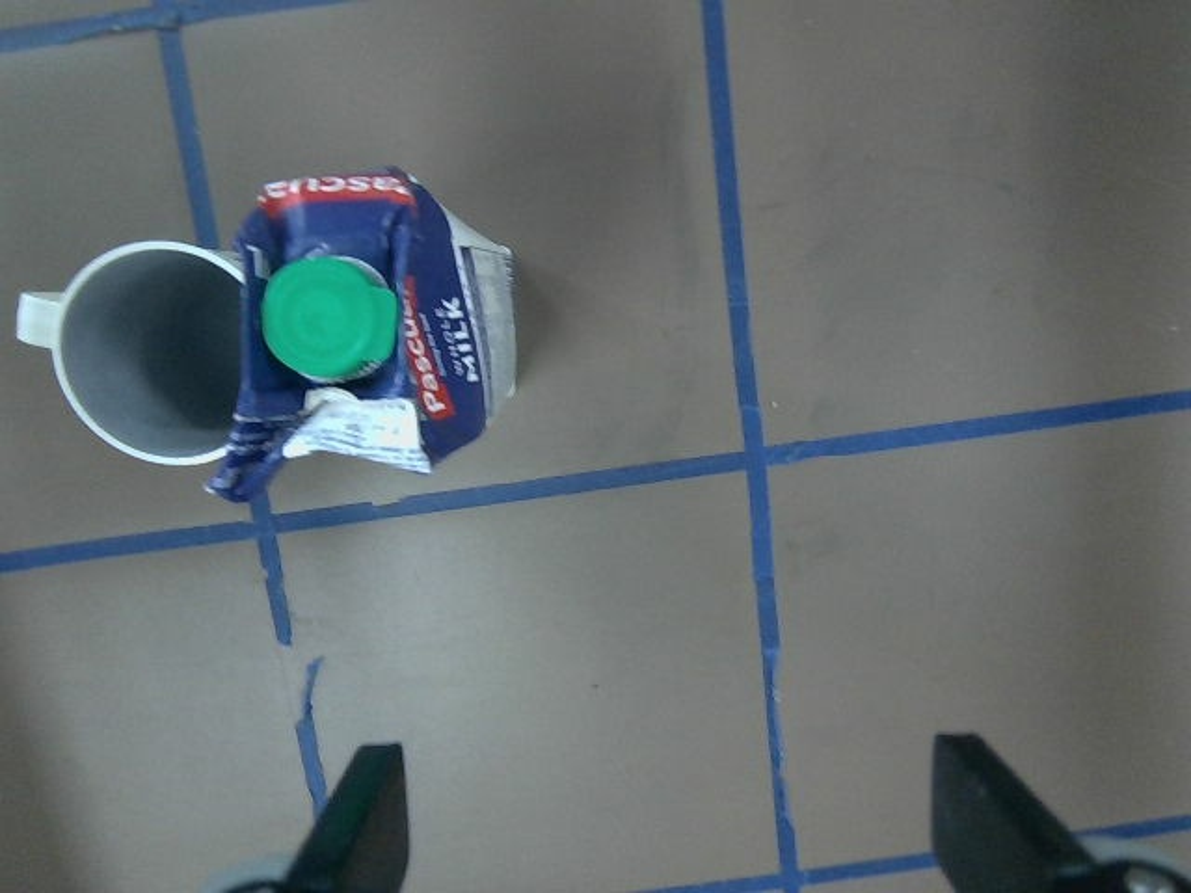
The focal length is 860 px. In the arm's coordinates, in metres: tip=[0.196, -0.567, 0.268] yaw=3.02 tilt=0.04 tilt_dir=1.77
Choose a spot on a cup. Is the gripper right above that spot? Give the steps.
Cup: pixel (142, 330)
Going straight down, the gripper lands at: (618, 492)
Error right in the image ≈ -0.205 m
Error up in the image ≈ 0.083 m
Image right, in the arm's axes = (cos(yaw), sin(yaw)) = (cos(3.02), sin(3.02)) = (-0.993, 0.121)
Image up, in the arm's axes = (-sin(yaw), cos(yaw)) = (-0.121, -0.993)
Move = error right · image right + error up · image up = -0.205 · (-0.993, 0.121) + 0.083 · (-0.121, -0.993) = (0.194, -0.107) m
Goal = tip + move = (0.196, -0.567) + (0.194, -0.107) = (0.390, -0.674) m
Length of the move = √(0.194² + (-0.107)²) = 0.222 m
Lined up (within 0.02 m)? 0.222 ≥ 0.02, so no
